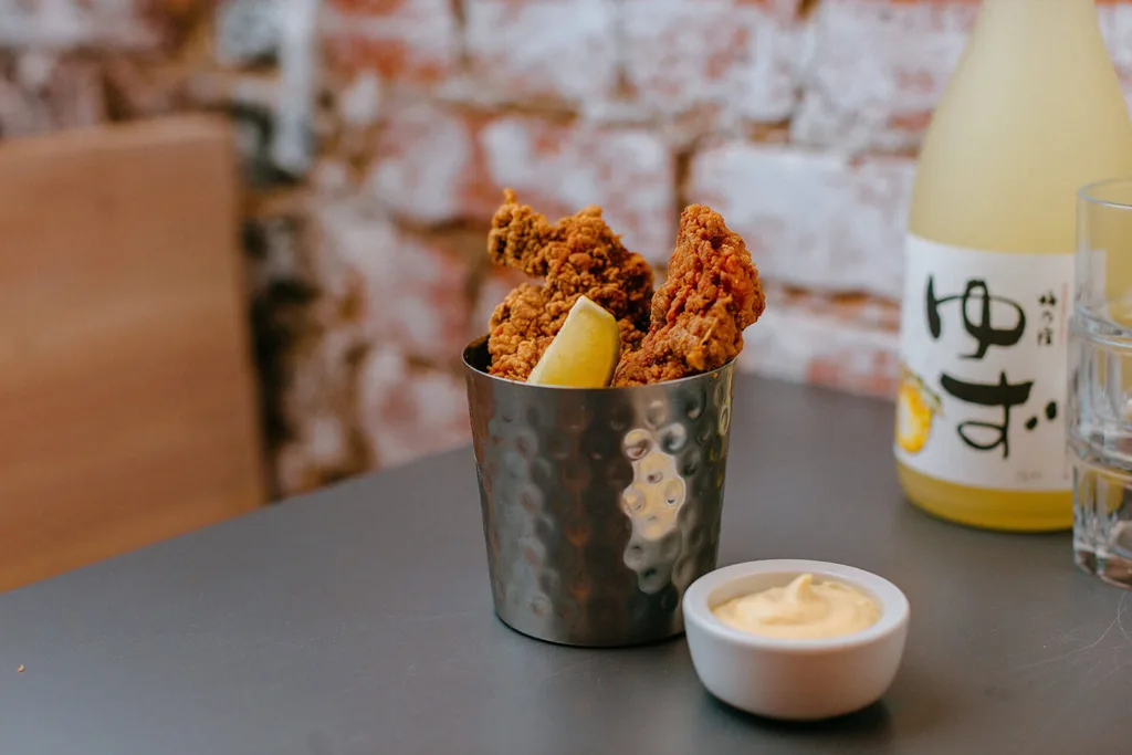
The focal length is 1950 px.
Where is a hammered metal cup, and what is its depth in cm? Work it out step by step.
Position in the image: (598, 500)
Endpoints: (598, 388), (600, 645)
Size in pixels = sqrt((600 - 598)^2 + (645 - 388)^2) = 257 px
Actual size: about 8.6 cm
Depth = focal length * actual size / size in pixels = 1950 * 8.6 / 257 = 65.3 cm
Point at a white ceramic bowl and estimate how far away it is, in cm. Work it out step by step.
Position in the image: (793, 661)
Endpoints: (687, 631), (901, 657)
Size in pixels = sqrt((901 - 687)^2 + (657 - 631)^2) = 216 px
Actual size: about 6.8 cm
Depth = focal length * actual size / size in pixels = 1950 * 6.8 / 216 = 61.4 cm
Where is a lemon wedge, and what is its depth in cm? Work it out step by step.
Position in the image: (580, 349)
Endpoints: (553, 384), (610, 315)
Size in pixels = sqrt((610 - 553)^2 + (384 - 315)^2) = 89 px
Actual size: about 3.0 cm
Depth = focal length * actual size / size in pixels = 1950 * 3.0 / 89 = 65.7 cm
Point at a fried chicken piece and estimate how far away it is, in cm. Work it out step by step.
Position in the image: (565, 280)
Endpoints: (490, 323), (624, 248)
Size in pixels = sqrt((624 - 490)^2 + (323 - 248)^2) = 154 px
Actual size: about 5.4 cm
Depth = focal length * actual size / size in pixels = 1950 * 5.4 / 154 = 68.4 cm
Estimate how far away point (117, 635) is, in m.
0.677
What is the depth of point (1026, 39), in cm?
75.2
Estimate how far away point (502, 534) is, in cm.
67.1
